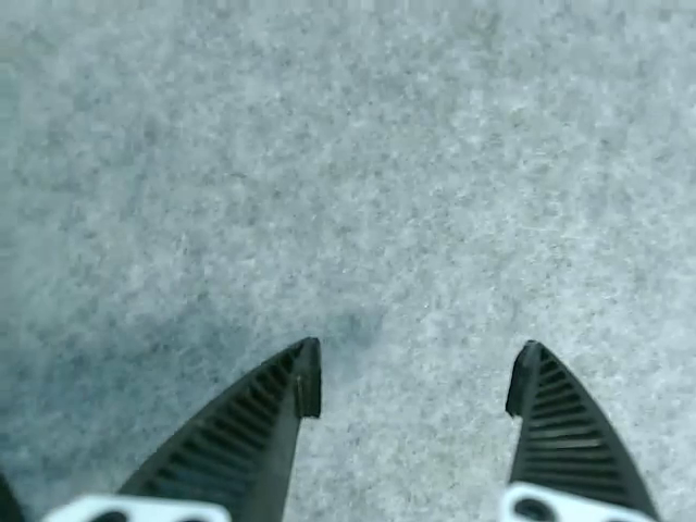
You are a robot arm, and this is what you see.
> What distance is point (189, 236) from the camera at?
Approximately 0.160 m.
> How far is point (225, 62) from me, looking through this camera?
Estimated at 0.164 m.
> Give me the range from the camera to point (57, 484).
The depth is 0.152 m.
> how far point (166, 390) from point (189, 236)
Best guess: 0.050 m.
